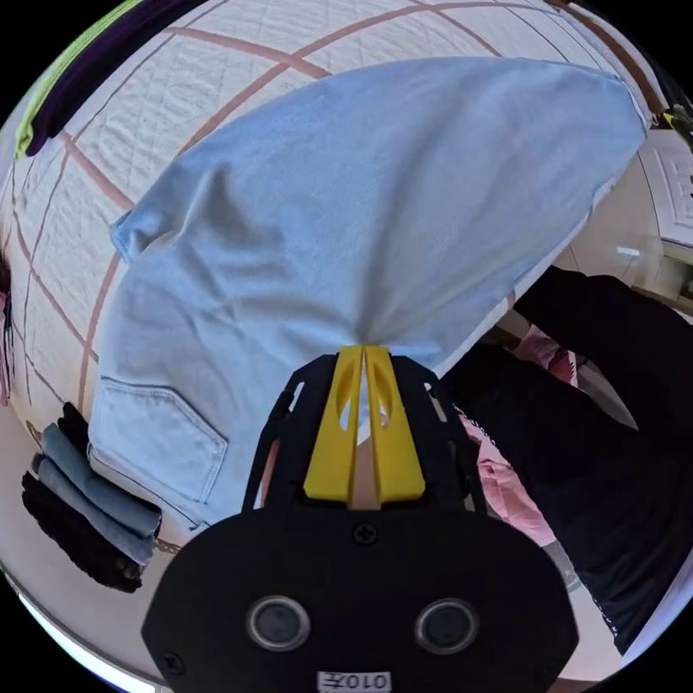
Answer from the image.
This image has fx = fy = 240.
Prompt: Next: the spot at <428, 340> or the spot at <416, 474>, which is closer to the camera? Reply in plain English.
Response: The spot at <428, 340> and the spot at <416, 474> differ in depth, and the closer of them is the spot at <416, 474>.

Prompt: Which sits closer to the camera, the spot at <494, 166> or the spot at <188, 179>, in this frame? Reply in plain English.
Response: The spot at <494, 166> and the spot at <188, 179> differ in depth, and the closer of them is the spot at <188, 179>.

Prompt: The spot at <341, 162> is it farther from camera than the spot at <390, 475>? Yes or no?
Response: Yes.

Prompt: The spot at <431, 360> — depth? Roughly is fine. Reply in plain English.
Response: The camera sees the spot at <431, 360> at a depth of 233mm.

